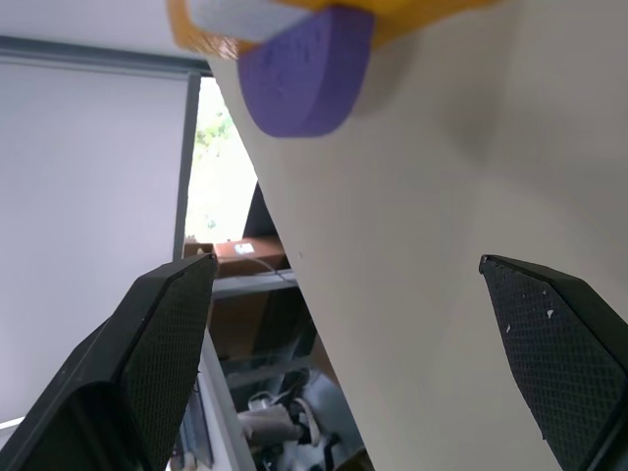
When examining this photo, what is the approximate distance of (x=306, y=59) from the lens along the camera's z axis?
173 mm

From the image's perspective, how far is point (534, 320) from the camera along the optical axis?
3.13 inches

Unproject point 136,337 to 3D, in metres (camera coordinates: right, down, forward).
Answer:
(-0.029, 0.016, 0.063)

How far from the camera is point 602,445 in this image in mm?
62

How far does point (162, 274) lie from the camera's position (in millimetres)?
80

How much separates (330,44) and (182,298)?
0.414ft

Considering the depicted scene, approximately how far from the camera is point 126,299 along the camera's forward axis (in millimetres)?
72

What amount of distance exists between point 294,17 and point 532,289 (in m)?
0.14

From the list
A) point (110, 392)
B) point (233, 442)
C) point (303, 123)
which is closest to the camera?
point (110, 392)

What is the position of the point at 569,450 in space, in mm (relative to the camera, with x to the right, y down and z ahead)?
(47, 39, 69)

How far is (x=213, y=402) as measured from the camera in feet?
2.81

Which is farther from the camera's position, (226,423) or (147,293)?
(226,423)

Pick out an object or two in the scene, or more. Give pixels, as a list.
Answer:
- table (442, 196)

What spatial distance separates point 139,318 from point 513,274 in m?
0.08

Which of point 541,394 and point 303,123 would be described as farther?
point 303,123

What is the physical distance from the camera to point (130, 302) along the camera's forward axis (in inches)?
2.77

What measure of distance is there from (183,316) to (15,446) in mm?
32

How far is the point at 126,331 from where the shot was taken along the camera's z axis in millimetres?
64
